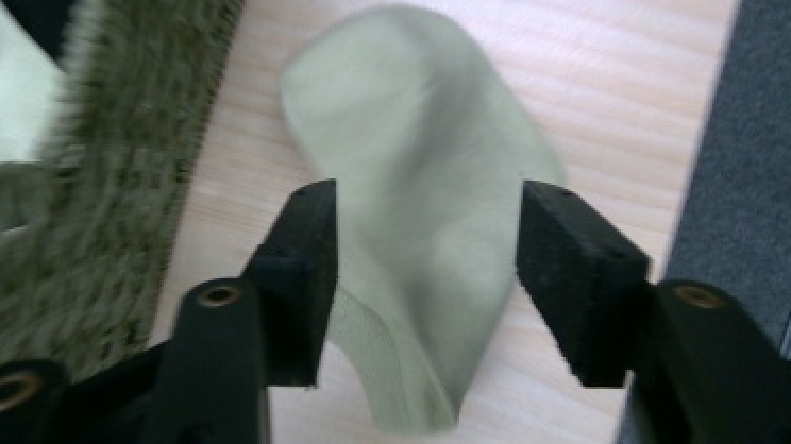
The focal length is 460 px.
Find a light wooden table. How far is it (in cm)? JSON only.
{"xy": [600, 30], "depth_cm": 15.7}
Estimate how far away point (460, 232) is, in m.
0.16
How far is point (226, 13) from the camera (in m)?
0.15
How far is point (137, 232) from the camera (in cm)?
13.7
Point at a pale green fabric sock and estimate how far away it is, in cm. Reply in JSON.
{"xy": [422, 198], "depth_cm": 15.7}
